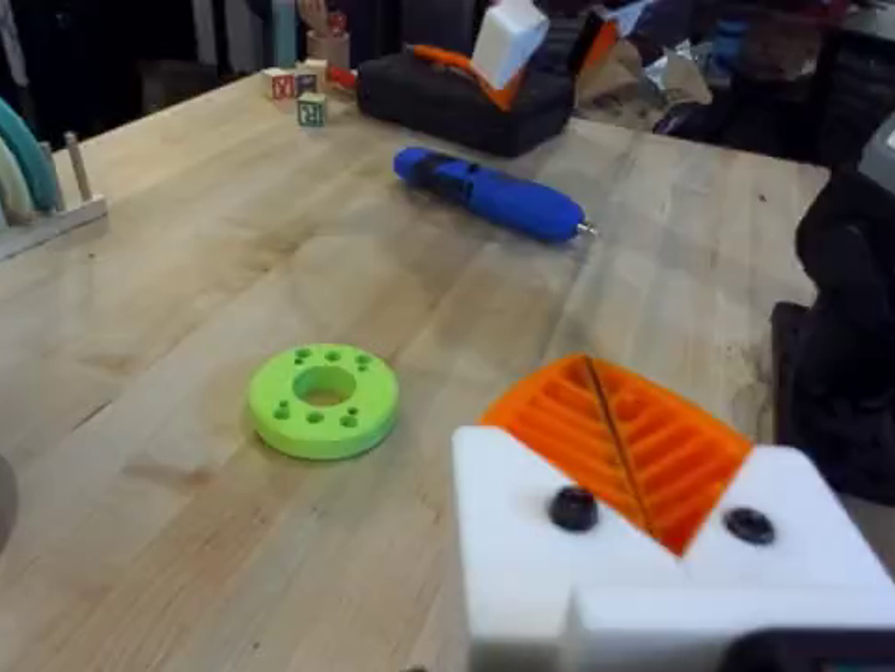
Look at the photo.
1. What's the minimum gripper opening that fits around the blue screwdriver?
41mm
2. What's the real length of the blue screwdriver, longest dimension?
211mm
